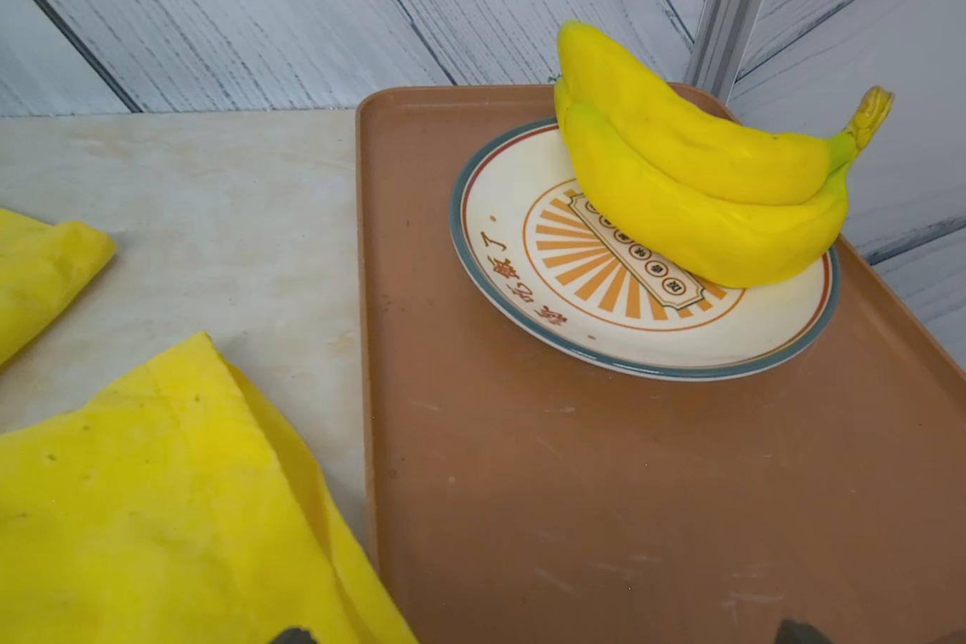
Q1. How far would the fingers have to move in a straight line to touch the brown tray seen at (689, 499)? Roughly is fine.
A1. 10 cm

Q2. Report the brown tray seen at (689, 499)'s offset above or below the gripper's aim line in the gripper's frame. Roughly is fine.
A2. down: 4 cm

